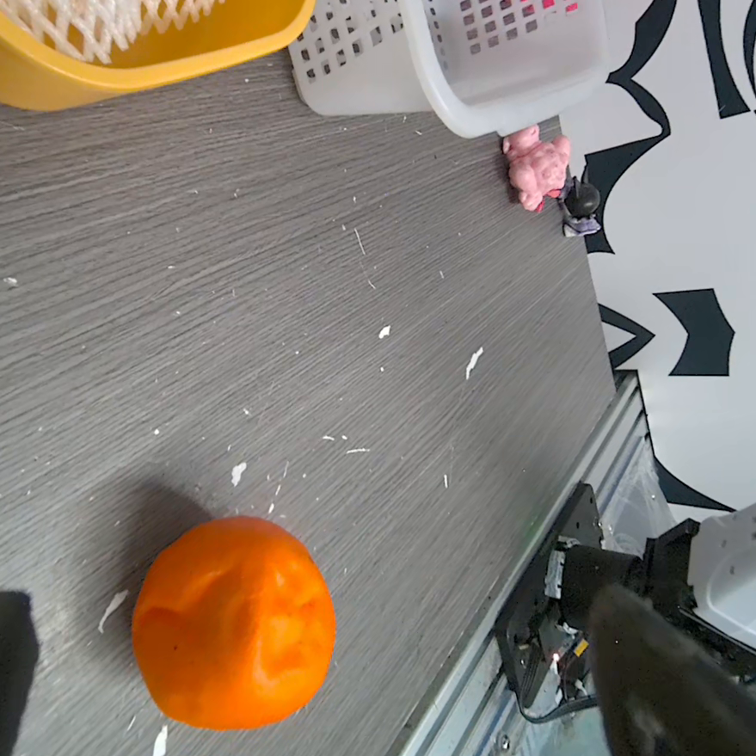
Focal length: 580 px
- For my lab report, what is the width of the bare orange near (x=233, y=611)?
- Around 7.7 centimeters
